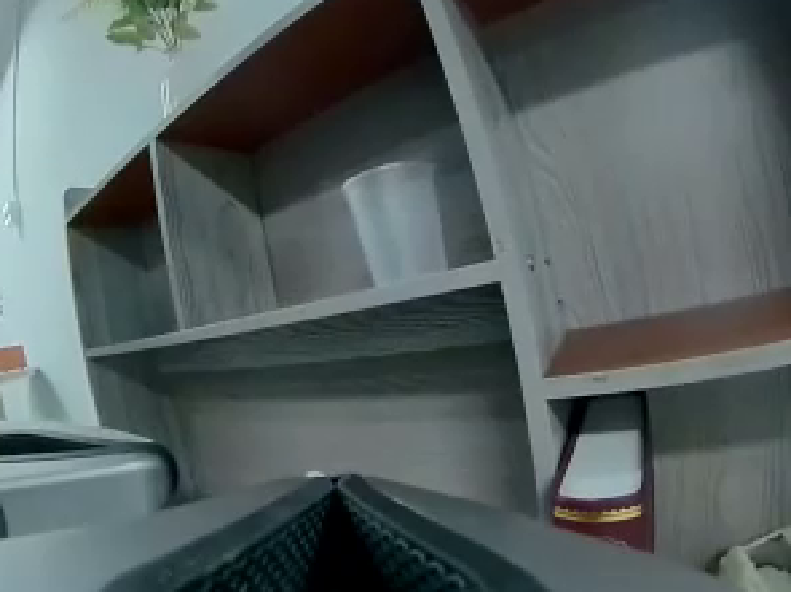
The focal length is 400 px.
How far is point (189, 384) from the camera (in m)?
0.604
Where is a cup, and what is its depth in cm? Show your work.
Location: (395, 220)
Edge pixels: (356, 234), (439, 210)
Size in pixels = √((439 - 356)² + (234 - 210)²) = 86 px
Actual size ≈ 5.8 cm
Depth = focal length · actual size / size in pixels = 400 · 5.8 / 86 = 27.0 cm
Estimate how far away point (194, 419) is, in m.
0.608
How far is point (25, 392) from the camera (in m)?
1.368
